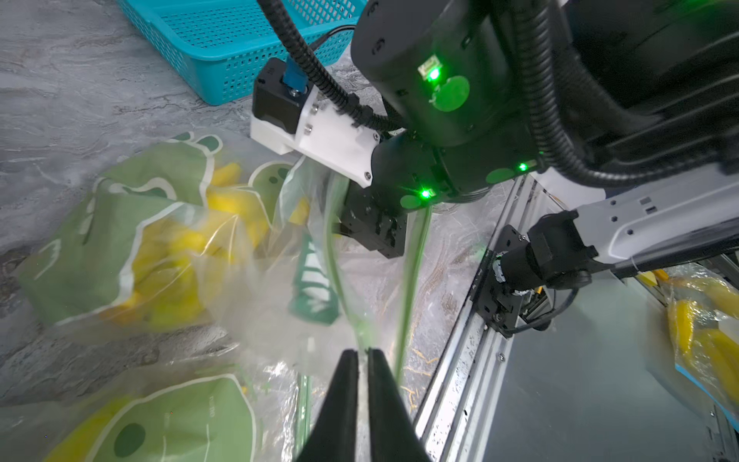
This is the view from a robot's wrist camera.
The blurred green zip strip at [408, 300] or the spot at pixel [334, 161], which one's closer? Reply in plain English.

Between the spot at pixel [334, 161] and the blurred green zip strip at [408, 300], the lens is nearest to the spot at pixel [334, 161].

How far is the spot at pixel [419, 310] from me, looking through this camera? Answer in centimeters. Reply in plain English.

The spot at pixel [419, 310] is at a depth of 35.9 cm.

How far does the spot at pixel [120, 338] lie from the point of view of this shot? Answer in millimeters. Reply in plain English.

Looking through the camera, the spot at pixel [120, 338] is about 228 mm away.

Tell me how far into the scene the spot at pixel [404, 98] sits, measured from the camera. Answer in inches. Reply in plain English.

The camera is separated from the spot at pixel [404, 98] by 4.6 in.

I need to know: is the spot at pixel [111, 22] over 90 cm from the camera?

no

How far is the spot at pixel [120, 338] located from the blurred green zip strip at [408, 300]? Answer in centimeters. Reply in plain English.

distance from the spot at pixel [120, 338] to the blurred green zip strip at [408, 300] is roughly 30.4 cm

